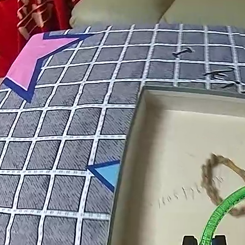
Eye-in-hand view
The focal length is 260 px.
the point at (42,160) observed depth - 27.5 cm.
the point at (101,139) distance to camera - 27.9 cm.
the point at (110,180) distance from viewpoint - 24.5 cm.
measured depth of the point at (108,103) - 30.9 cm.
